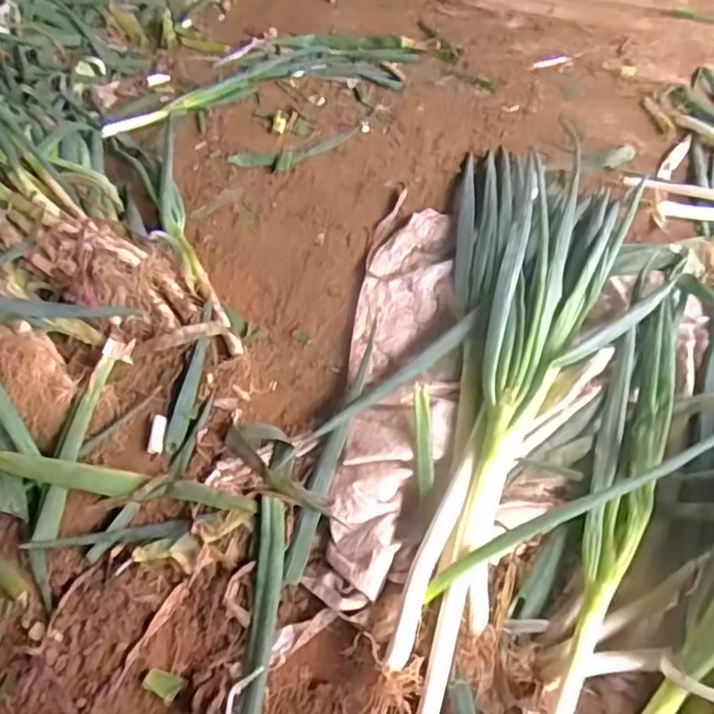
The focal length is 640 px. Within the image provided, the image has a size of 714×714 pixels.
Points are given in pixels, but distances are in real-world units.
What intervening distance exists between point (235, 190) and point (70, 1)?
1025 mm

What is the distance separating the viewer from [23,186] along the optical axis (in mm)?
1094

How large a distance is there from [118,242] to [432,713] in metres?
0.894

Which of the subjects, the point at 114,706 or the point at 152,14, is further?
the point at 152,14

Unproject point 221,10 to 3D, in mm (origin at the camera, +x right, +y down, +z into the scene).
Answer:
(-444, -1140, 2119)

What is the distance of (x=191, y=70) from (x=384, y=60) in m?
0.533

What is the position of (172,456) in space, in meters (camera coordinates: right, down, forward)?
(-0.262, 0.141, 0.914)

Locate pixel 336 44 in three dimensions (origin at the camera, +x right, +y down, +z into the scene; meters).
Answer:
(-0.057, -0.861, 1.774)

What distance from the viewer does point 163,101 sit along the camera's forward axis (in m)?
1.685

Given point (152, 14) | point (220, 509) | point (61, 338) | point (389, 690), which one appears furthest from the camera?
point (152, 14)

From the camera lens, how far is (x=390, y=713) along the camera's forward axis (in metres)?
0.657

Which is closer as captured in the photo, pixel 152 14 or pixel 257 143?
pixel 257 143

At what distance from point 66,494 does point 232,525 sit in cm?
23.3

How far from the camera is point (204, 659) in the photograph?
28.76 inches

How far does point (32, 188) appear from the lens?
43.48 inches

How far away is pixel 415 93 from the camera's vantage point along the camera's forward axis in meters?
1.584

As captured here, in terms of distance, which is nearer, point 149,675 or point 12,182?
point 149,675

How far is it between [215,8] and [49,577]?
1.916 meters

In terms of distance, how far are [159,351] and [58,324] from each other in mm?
174

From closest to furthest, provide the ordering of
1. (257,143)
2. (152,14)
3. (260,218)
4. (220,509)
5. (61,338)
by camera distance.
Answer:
(220,509) < (61,338) < (260,218) < (257,143) < (152,14)

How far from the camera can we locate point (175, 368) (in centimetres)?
101.3

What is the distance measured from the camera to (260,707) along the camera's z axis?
2.232 ft

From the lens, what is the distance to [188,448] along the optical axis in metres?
0.915
